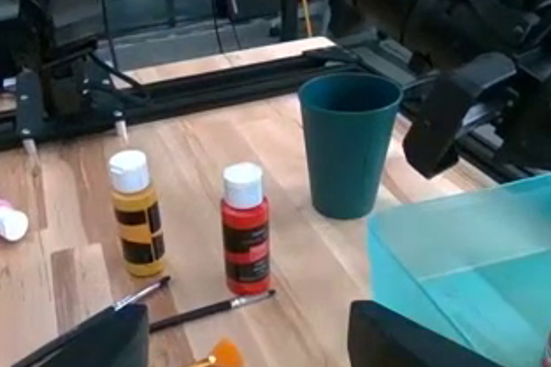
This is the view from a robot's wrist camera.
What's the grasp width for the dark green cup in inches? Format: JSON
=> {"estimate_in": 2.5}
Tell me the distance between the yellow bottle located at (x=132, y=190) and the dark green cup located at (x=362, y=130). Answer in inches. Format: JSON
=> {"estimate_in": 7.1}
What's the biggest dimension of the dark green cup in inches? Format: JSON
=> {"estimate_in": 4.9}
